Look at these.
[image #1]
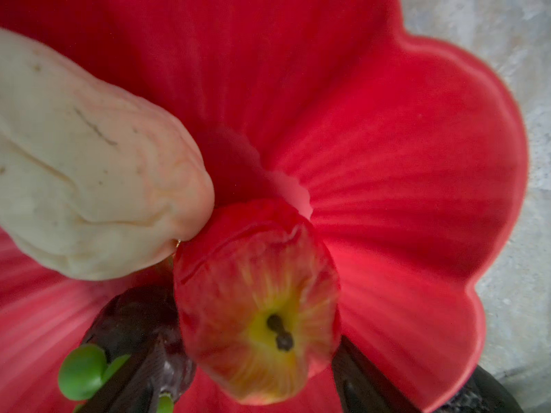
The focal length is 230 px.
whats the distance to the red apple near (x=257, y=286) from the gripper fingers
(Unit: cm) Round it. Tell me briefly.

It's 3 centimeters.

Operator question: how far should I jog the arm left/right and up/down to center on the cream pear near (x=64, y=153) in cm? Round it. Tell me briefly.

5 centimeters left and 7 centimeters up, then it's aligned.

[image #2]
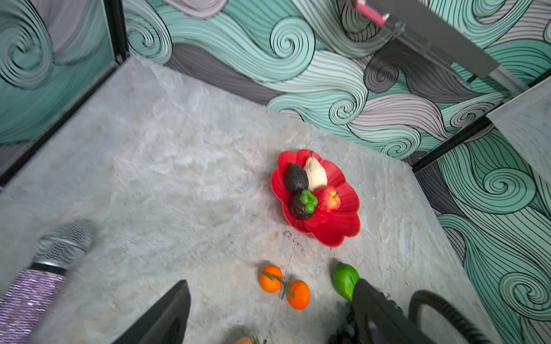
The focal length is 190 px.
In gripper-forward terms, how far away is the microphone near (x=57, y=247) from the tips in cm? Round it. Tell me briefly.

About 12 centimeters.

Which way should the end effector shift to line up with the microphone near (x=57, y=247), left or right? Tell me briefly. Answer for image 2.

Left!

